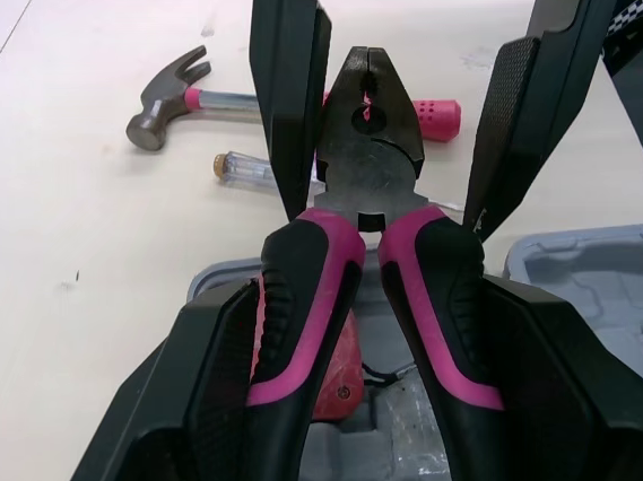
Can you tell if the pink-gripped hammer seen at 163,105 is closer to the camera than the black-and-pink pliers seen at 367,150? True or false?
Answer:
False
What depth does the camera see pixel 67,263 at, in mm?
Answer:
The estimated depth of pixel 67,263 from the camera is 236 mm.
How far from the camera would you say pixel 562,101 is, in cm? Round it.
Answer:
The estimated depth of pixel 562,101 from the camera is 9 cm.
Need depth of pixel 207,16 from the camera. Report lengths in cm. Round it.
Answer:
The estimated depth of pixel 207,16 from the camera is 34 cm.
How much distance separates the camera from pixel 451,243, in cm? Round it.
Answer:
Along the camera's viewing axis, pixel 451,243 is 9 cm out.
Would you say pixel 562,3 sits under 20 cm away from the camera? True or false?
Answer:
True
